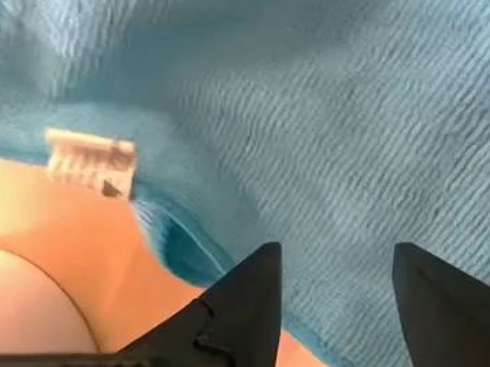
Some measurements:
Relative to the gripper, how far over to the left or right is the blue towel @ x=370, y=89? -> Right 0.7 centimetres.
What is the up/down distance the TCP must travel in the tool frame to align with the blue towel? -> Up 3.9 centimetres.
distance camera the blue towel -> 11.9 centimetres.
